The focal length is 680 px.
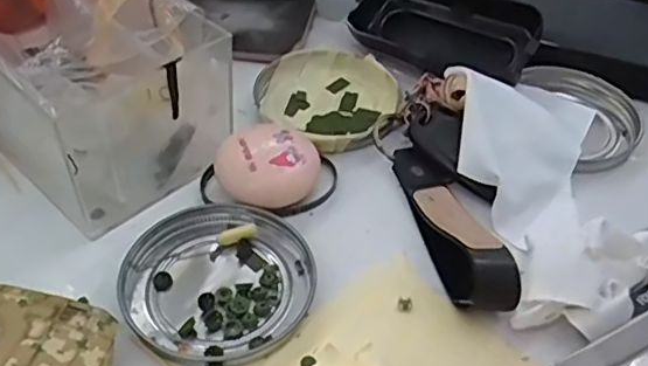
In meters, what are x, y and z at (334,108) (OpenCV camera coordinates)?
(0.006, -0.041, 0.376)

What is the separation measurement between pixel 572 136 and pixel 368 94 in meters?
0.11

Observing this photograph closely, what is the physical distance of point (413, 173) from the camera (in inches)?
13.17

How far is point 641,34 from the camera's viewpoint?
42.8cm

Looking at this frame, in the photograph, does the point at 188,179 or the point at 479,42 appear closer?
the point at 188,179

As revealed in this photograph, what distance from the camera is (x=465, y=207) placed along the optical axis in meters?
0.32

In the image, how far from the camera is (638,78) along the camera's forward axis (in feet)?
1.26

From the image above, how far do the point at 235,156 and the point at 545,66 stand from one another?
196mm

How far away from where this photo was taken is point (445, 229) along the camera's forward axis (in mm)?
298

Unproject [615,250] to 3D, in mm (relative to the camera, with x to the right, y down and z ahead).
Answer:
(125, 29, 290)

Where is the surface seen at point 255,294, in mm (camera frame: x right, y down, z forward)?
(-29, 46, 284)

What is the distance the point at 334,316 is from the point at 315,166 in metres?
0.07

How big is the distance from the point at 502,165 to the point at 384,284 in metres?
0.08

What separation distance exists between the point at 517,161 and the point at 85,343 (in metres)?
0.21

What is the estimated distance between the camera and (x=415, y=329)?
278 mm

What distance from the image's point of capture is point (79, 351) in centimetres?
24.1

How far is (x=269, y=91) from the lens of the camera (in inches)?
14.99

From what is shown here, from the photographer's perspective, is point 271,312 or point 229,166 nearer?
point 271,312

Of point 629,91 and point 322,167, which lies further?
point 629,91

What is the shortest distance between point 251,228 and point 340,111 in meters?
0.10

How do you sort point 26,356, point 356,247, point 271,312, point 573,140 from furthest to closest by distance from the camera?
1. point 573,140
2. point 356,247
3. point 271,312
4. point 26,356

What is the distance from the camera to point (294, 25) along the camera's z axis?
1.376 feet

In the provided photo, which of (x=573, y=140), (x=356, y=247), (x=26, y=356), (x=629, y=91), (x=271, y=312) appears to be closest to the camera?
(x=26, y=356)
